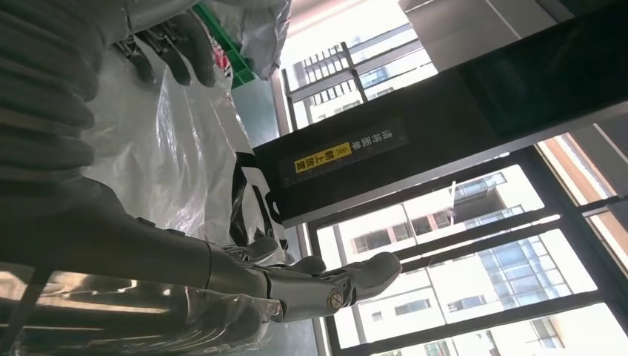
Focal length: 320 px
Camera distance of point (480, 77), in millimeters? Approximately 456 millimeters
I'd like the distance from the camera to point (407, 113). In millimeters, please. Approximately 476 millimeters
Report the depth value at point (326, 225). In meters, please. Approximately 3.600 meters
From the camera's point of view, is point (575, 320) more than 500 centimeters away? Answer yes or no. No
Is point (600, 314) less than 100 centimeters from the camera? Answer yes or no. No
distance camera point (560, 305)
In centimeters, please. Approximately 235.3 centimeters
